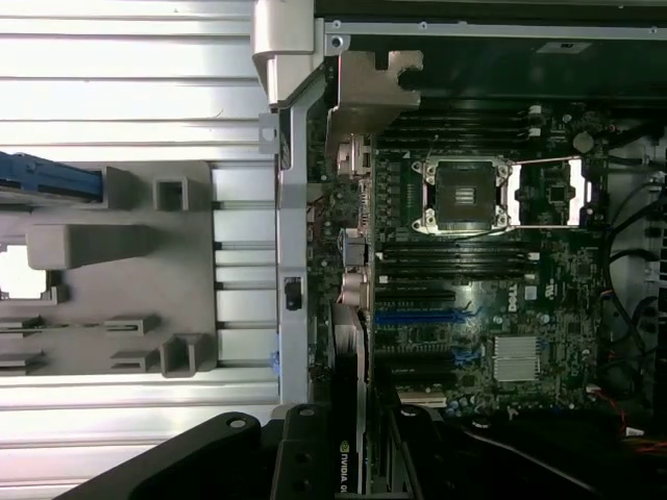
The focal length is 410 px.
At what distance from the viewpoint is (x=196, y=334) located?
0.400 metres

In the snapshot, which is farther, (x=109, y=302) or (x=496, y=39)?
(x=109, y=302)

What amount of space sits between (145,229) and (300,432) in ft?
1.161

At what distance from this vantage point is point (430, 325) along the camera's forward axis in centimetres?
39.9

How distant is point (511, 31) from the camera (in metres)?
0.237

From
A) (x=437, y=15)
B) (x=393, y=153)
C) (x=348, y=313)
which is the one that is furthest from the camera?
(x=393, y=153)

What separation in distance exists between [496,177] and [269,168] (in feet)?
0.719

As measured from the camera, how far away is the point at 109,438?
0.416m

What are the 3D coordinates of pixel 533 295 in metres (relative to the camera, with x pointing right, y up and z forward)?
(0.197, -0.040, 0.401)

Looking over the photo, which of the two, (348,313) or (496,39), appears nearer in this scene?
(348,313)

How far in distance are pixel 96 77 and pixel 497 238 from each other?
1.369ft

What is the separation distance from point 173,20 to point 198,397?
1.220 feet

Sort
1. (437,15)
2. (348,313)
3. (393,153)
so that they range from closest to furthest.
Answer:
1. (348,313)
2. (437,15)
3. (393,153)

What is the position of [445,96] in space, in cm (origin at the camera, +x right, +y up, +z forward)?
(10.5, 14.8, 38.0)

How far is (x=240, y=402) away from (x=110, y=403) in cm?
13.1

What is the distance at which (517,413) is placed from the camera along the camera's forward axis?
0.407 m

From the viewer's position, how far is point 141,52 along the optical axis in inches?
15.41

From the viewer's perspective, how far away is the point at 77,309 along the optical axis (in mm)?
398

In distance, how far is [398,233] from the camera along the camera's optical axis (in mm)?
391

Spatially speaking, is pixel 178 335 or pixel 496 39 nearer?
pixel 496 39

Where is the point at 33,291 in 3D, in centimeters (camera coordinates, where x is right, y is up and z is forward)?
(-28.1, -3.4, 38.1)

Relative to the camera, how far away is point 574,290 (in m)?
0.398

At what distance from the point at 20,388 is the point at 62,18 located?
14.41 inches
